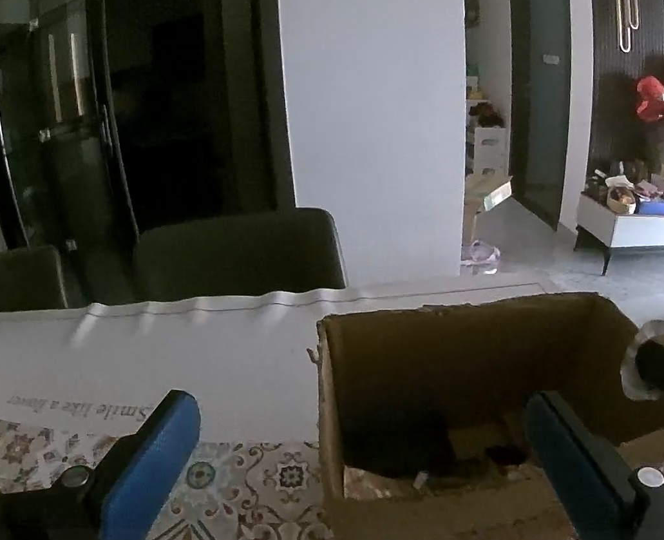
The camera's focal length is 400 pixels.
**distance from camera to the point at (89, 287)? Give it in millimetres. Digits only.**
1634

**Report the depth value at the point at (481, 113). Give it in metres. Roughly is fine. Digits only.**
3.34

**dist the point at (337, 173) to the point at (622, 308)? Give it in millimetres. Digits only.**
1604

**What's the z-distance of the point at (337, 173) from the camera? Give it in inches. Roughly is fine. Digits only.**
51

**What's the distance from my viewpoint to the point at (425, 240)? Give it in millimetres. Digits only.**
1429

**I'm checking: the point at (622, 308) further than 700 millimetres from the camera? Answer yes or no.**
Yes

